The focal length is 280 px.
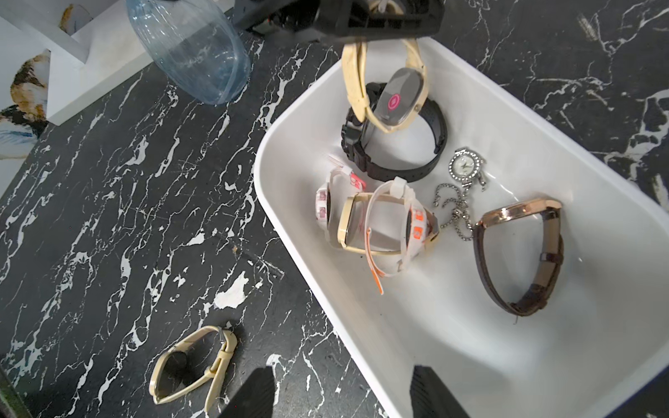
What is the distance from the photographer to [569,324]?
0.178 metres

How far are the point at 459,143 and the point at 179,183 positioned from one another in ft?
0.992

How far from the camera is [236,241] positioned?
0.286m

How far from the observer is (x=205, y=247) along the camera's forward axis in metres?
0.296

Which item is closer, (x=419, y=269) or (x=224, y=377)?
(x=419, y=269)

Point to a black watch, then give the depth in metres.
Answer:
(396, 149), 0.256 metres

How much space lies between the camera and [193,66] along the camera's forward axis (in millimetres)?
304

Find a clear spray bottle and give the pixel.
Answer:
(187, 48)

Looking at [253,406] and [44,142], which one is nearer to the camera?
[253,406]

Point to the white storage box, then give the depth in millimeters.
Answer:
(284, 209), 218 millimeters

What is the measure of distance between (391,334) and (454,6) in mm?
299

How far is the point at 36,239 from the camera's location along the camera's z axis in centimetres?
39.2

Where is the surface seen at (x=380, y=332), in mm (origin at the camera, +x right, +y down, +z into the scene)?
(35, 89, 213)

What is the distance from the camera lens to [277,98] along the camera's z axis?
0.326 meters

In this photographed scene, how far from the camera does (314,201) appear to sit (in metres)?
0.258

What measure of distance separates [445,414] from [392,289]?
15.5cm

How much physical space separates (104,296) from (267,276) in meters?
0.208

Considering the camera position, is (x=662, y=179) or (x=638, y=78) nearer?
(x=662, y=179)

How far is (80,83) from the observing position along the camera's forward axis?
0.445 metres

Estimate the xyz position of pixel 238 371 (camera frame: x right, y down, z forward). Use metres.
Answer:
(-0.084, 0.133, 0.245)
